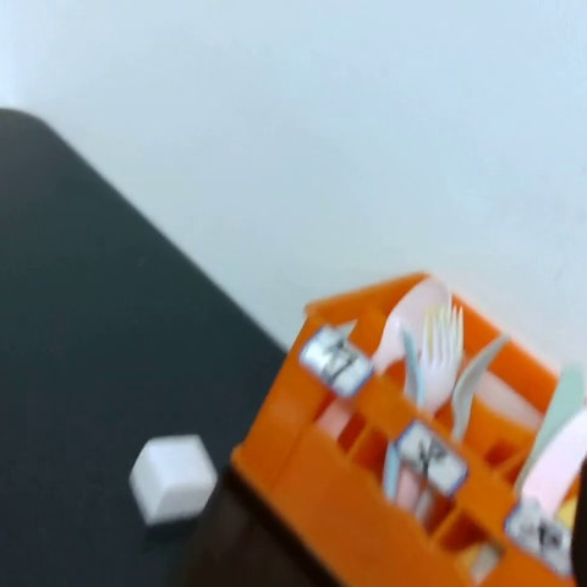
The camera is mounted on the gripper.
<question>will need to grip the white charger block, how wide is it
In millimeters, please. Answer in JSON.</question>
<answer>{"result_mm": 48}</answer>
